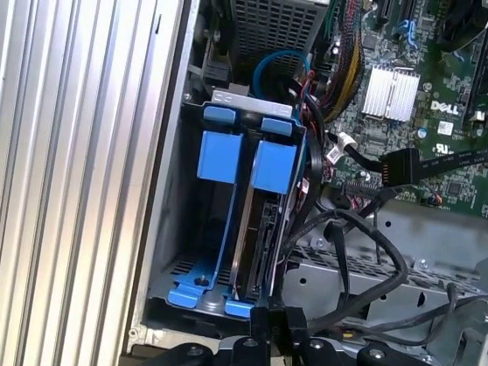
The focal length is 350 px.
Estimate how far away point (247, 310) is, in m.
0.192
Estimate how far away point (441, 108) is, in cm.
31.5
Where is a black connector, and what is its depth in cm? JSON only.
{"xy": [400, 164], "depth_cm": 13.0}
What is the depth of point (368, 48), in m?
0.311
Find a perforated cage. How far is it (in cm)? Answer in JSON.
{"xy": [268, 25], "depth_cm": 20.4}
